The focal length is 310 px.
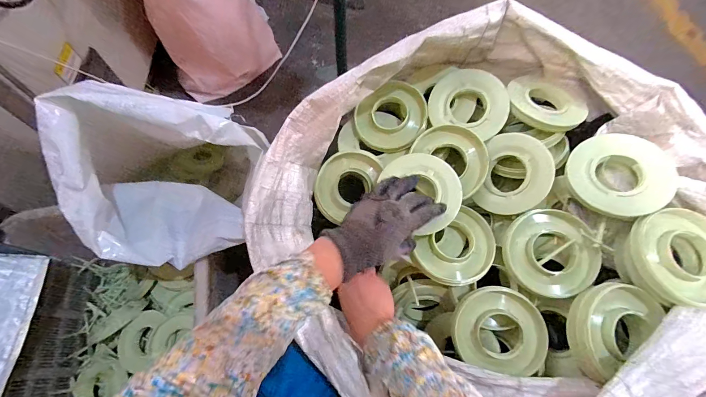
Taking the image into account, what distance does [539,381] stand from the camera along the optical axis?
16.84 inches

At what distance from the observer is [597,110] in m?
0.61

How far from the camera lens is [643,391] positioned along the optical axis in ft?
1.21

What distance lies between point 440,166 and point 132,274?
2.907ft

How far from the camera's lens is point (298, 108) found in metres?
0.49

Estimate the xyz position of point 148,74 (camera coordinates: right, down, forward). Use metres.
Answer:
(-0.725, -0.441, 1.108)

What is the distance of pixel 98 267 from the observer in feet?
2.73

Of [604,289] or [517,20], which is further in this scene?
[517,20]

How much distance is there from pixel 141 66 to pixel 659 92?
53.58 inches

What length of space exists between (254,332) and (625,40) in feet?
6.35

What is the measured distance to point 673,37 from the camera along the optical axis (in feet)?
5.28

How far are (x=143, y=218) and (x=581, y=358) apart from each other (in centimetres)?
80.5

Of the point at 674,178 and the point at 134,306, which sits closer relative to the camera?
the point at 674,178

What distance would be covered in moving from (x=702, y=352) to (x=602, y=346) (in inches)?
4.08

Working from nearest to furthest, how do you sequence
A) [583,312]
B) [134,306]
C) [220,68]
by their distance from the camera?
[583,312] < [134,306] < [220,68]

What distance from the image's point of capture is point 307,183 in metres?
0.57

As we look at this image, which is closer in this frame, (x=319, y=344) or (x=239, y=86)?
(x=319, y=344)

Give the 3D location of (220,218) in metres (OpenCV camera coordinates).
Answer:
(-0.278, 0.042, 0.656)

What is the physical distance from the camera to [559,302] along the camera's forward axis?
0.48 meters

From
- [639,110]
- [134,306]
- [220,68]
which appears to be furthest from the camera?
[220,68]

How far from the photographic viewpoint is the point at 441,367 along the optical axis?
36.4cm

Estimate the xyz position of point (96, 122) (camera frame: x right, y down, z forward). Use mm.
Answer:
(-663, -195, 808)

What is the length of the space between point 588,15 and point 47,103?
1907 millimetres
